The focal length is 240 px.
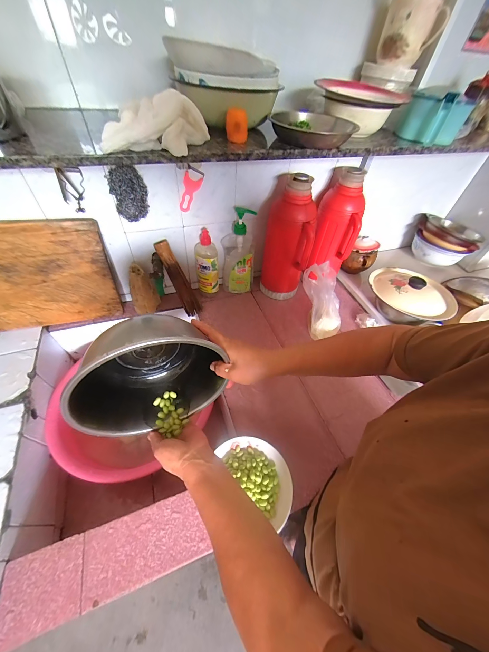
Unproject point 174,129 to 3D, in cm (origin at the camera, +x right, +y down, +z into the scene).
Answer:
(-10.1, -28.3, 34.9)

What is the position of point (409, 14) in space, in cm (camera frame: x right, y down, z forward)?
(36.7, -69.5, 54.3)

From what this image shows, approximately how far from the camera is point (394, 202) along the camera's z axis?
885 millimetres

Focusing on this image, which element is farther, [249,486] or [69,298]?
[69,298]

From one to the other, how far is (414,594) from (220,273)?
31.22 inches

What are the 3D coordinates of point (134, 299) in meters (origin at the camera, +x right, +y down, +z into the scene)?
(-0.323, -0.078, 0.710)

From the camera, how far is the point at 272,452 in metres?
0.500

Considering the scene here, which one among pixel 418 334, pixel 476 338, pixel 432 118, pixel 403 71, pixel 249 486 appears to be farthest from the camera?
pixel 403 71

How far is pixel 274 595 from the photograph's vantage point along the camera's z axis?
0.791ft

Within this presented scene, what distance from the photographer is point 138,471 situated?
1.697 feet

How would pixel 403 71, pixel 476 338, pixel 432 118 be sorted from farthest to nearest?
1. pixel 403 71
2. pixel 432 118
3. pixel 476 338

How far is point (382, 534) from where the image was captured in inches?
7.92

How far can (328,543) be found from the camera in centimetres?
33.5

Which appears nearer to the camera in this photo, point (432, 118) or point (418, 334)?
point (418, 334)

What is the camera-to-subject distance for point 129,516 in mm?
434

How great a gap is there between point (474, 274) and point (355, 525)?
121.4 cm

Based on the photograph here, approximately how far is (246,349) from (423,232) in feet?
3.102

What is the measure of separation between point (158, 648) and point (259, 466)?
0.926 meters

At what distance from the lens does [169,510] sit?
0.444 m

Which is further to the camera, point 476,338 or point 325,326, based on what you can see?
point 325,326

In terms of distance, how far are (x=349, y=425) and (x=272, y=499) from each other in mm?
242

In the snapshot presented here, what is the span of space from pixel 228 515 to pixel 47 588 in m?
0.344

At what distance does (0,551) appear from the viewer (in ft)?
1.288
